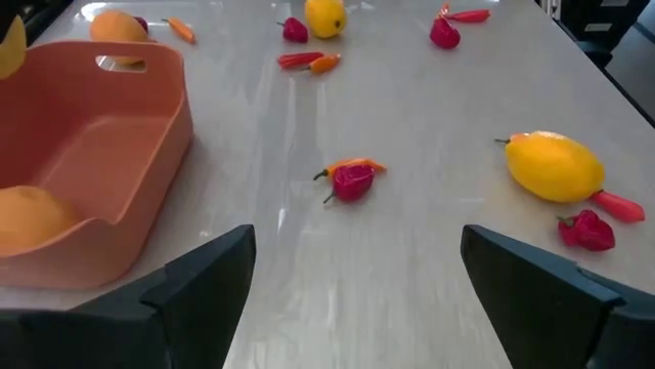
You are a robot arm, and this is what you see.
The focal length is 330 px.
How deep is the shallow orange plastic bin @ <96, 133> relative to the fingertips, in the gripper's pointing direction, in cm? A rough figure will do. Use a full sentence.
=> For the fingertips to be even with the shallow orange plastic bin @ <96, 133>, the arm must advance 23cm.
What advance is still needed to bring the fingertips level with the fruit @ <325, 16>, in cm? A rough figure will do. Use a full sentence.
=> Counting only the direction the gripper points, the fruit @ <325, 16> is ahead of the jaw tips by 37cm.
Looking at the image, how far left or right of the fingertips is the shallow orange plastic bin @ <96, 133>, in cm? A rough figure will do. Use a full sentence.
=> The left/right displacement of the shallow orange plastic bin @ <96, 133> relative to the tool tip is 24cm left.
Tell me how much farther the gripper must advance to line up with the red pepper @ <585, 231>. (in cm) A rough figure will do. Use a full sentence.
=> Measured along the approach axis, the fingertips are short of the red pepper @ <585, 231> by 11cm.
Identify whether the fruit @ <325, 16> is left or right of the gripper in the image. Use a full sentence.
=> The side of the gripper that the fruit @ <325, 16> is on is the left.
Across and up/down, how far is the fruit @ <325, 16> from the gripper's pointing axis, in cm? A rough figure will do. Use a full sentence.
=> The sideways and vertical offset from the gripper's axis to the fruit @ <325, 16> is 2cm left and 11cm up.
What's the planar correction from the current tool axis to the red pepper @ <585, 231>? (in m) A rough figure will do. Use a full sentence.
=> The in-plane displacement from the gripper axis to the red pepper @ <585, 231> amounts to 0.17m right and 0.05m down.
